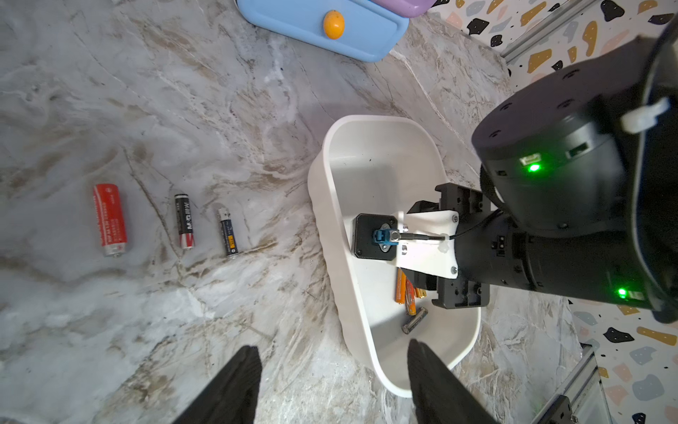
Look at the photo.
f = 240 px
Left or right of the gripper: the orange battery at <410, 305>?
Right.

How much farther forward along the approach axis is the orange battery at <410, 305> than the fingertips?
15.5 centimeters.

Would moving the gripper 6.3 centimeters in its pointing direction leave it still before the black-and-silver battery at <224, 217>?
Yes.

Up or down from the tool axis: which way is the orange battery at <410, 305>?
Down.

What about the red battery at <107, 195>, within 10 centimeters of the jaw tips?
No.

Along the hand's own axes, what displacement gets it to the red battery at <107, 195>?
Left 16.0 centimeters / up 2.8 centimeters / forward 9.5 centimeters.

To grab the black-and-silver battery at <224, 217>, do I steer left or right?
Left.

